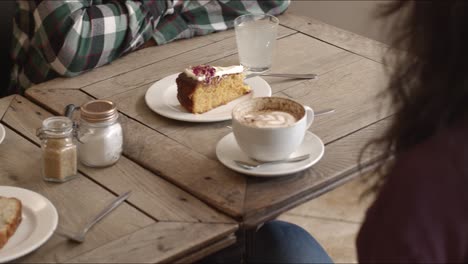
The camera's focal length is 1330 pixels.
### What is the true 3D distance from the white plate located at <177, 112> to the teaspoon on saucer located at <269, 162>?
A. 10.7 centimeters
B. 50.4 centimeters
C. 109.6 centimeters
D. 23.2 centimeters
D.

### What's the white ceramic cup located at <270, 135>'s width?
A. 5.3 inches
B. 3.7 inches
B.

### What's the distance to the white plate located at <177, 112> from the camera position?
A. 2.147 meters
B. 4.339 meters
A.

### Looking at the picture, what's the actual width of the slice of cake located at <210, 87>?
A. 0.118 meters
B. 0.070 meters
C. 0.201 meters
B.

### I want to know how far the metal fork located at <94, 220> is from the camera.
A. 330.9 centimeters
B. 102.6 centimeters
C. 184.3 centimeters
C.

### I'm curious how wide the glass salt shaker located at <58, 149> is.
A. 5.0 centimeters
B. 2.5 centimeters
A.

